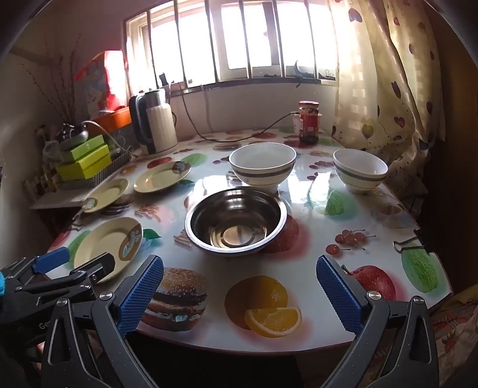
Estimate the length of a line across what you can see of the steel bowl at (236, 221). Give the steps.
Physical span ≈ 12.4 cm
Edge pixels: (187, 235), (286, 208)
Span in the image = sqrt((286 - 187)^2 + (235 - 208)^2) = 103 px
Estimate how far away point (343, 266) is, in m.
0.18
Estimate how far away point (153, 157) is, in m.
0.58
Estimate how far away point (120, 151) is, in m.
0.62
